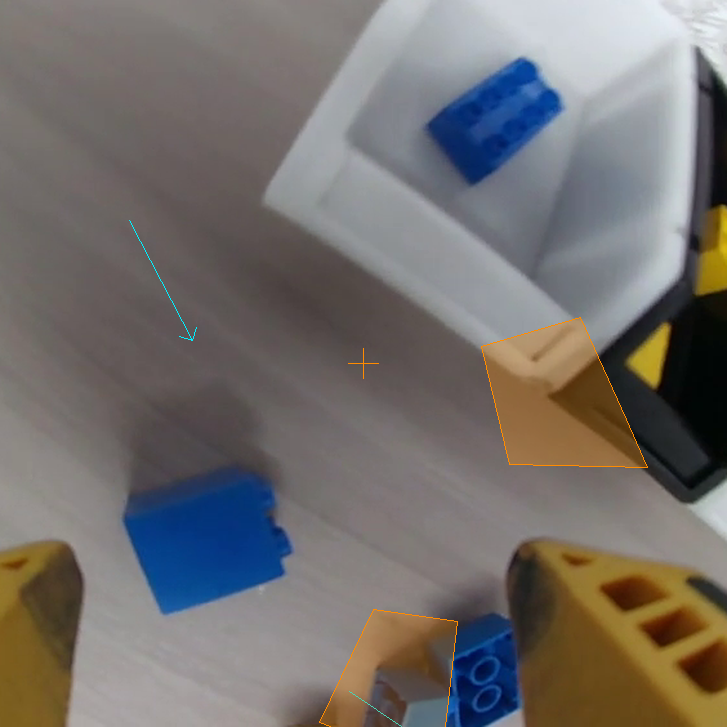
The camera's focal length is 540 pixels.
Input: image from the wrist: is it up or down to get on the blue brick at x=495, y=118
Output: up
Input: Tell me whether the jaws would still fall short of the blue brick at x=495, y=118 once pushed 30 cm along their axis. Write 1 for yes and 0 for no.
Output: 0
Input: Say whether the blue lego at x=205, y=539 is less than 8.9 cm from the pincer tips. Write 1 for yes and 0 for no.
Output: 1
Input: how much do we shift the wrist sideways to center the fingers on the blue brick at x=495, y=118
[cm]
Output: 8.3 to the right
